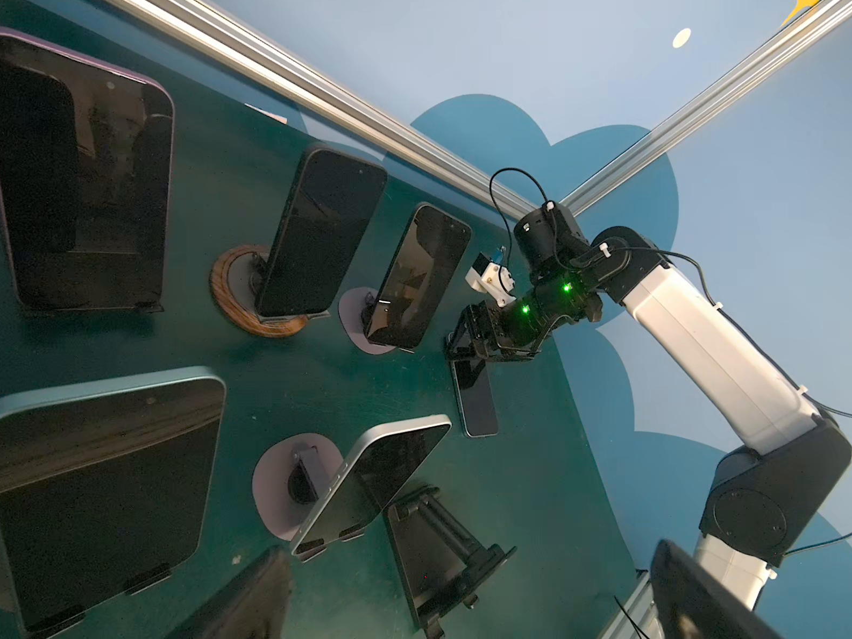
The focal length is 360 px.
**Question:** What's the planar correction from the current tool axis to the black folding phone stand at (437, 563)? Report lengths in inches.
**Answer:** The alignment correction needed for the black folding phone stand at (437, 563) in the gripper's own frame is 1.3 in left and 10.8 in down.

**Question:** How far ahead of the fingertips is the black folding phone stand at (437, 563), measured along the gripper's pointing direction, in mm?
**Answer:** Roughly 190 mm.

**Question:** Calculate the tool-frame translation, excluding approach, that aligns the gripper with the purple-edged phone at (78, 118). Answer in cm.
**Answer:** The in-plane displacement from the gripper axis to the purple-edged phone at (78, 118) amounts to 20.0 cm left and 10.6 cm up.

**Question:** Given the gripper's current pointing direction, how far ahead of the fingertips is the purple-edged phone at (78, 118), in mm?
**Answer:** Around 160 mm forward.

